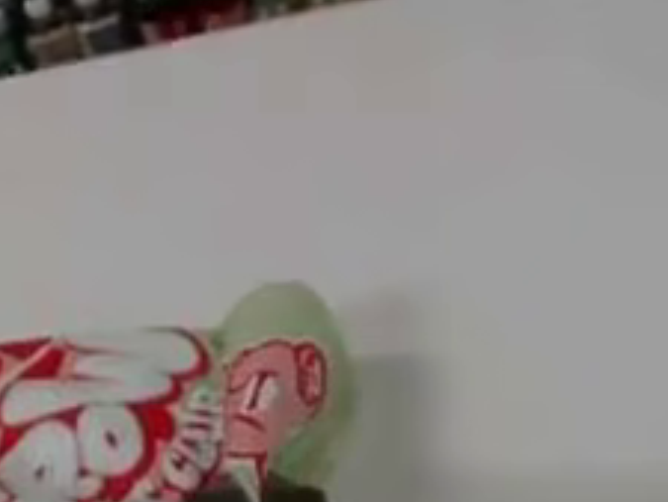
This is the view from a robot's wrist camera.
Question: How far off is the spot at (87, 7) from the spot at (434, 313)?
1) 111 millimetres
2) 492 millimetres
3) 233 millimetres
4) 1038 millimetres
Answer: 4

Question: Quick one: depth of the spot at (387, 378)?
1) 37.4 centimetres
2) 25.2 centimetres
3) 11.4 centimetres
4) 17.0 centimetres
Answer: 2

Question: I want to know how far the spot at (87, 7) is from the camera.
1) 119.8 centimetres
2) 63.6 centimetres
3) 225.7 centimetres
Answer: 1

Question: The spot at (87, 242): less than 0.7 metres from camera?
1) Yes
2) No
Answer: 1

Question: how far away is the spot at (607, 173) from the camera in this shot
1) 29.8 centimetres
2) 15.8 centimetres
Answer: 1

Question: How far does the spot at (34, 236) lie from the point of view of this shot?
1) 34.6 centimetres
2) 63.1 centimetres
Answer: 1

